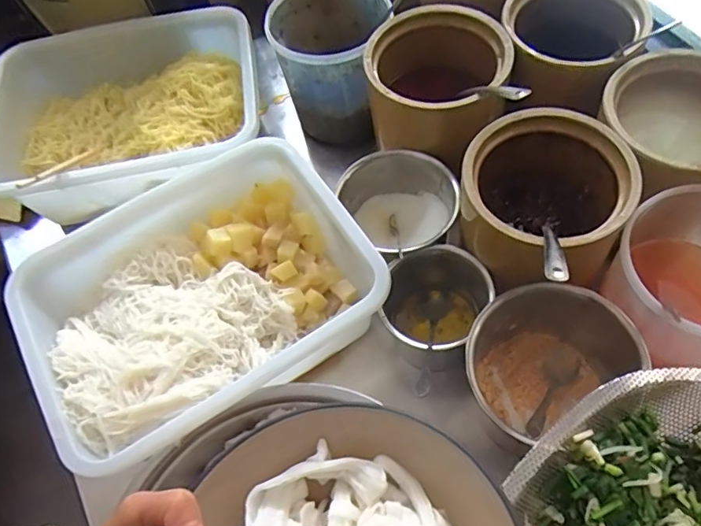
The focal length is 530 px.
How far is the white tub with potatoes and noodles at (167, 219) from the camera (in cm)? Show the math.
Endpoints: (35, 394), (354, 221)
True size ≈ 38.6 cm
Size in the image = √((354 − 35)² + (394 − 221)²) = 363 px
Distance from the camera = focal length × true size / size in the image = 530 × 38.6 / 363 = 56.4 cm
